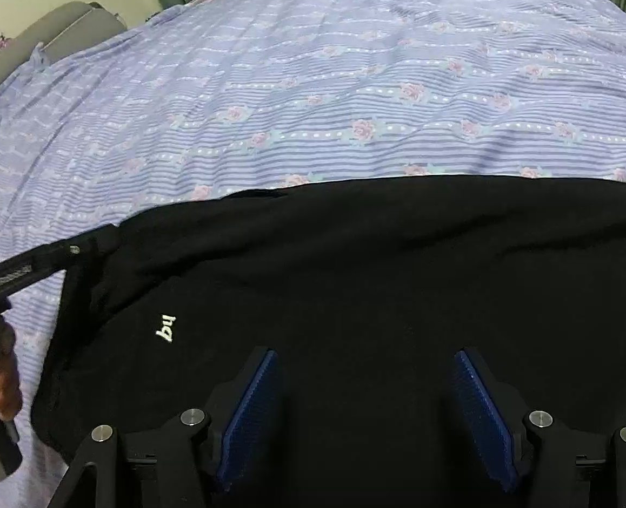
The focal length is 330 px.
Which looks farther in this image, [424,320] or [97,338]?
[97,338]

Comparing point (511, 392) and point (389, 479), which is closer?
point (511, 392)

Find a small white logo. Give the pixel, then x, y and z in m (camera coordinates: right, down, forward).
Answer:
(165, 329), at (-0.086, 0.042, 0.176)

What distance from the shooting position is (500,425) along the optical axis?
0.065 metres

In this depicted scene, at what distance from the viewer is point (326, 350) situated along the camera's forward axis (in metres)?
0.151

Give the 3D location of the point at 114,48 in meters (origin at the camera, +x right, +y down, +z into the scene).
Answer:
(-0.684, -0.664, 0.801)

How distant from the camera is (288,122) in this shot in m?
0.270

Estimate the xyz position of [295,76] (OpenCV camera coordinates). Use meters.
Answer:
(-0.023, -0.183, 0.312)

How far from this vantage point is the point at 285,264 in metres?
0.176

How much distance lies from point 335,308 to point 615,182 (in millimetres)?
199

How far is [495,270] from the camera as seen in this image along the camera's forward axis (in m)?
0.150

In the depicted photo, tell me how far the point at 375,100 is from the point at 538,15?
14.82 inches

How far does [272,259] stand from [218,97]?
0.247 metres

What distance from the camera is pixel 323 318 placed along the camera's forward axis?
16.0 centimetres

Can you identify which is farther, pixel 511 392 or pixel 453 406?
pixel 453 406

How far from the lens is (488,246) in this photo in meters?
0.156

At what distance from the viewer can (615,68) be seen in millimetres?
232

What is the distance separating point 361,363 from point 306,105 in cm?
22.8
